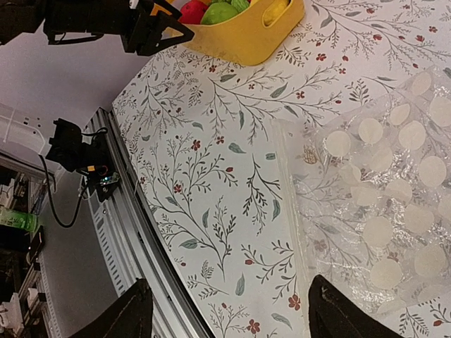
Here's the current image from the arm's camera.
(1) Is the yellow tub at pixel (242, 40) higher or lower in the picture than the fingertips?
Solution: higher
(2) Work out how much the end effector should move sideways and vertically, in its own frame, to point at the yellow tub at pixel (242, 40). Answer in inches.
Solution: 0.9 in right, then 4.8 in up
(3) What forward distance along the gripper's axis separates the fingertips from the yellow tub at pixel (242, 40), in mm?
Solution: 308 mm
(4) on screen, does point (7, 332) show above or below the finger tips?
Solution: below
